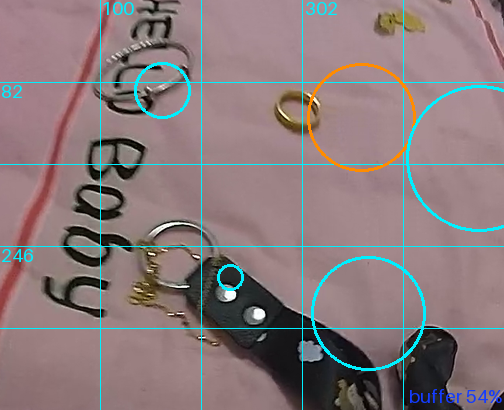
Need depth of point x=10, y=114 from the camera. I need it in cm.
It's about 20.3 cm away.

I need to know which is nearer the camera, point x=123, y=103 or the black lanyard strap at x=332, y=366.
It's the black lanyard strap at x=332, y=366.

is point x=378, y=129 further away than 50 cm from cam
no

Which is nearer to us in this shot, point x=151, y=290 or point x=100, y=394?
It's point x=100, y=394.

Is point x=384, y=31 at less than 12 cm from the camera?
no

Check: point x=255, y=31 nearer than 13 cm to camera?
no

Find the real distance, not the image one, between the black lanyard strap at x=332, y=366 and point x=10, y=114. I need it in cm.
Close to 17.9 cm.

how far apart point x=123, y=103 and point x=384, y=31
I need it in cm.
About 16.0 cm apart.

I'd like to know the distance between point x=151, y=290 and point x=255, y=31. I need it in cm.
My estimate is 15.9 cm.

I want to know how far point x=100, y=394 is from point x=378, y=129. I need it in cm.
roughly 16.7 cm

